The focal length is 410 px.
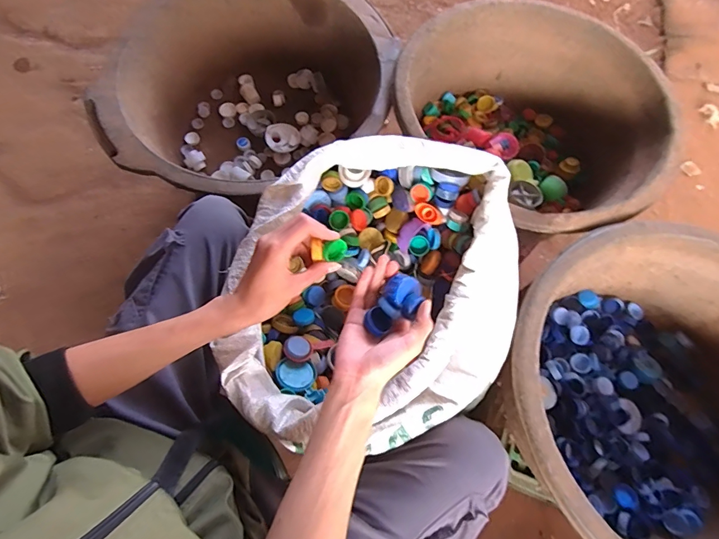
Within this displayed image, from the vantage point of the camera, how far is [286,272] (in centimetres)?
44.8

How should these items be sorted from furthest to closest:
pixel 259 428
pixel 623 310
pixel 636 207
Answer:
pixel 623 310, pixel 636 207, pixel 259 428

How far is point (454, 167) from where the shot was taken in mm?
555

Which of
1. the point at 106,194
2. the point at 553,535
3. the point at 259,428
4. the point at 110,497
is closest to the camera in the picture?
the point at 110,497

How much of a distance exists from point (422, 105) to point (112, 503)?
3.069 ft

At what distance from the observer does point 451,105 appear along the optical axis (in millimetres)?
990

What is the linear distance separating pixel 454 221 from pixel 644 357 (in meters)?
0.489

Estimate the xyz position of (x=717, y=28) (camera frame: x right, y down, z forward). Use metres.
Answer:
(1.228, -0.833, 1.462)

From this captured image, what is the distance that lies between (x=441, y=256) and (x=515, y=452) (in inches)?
16.38

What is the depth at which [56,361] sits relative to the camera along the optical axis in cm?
41.8

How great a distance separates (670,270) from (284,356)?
677mm

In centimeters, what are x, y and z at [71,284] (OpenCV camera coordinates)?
(-77.6, 3.9, 106.6)

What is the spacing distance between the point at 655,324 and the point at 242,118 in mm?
992

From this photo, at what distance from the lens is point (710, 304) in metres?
0.770

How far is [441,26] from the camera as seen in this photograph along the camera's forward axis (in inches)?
31.29

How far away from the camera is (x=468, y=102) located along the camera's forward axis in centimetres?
99.7

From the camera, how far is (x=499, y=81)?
97.8cm

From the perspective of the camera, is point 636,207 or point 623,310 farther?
point 623,310

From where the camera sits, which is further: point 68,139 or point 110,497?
point 68,139

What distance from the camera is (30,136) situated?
128.9 cm

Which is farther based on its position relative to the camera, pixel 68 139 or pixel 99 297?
pixel 68 139

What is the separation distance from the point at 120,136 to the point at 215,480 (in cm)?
58.3

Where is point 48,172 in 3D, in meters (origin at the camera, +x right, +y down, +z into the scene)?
(-0.979, -0.307, 1.225)
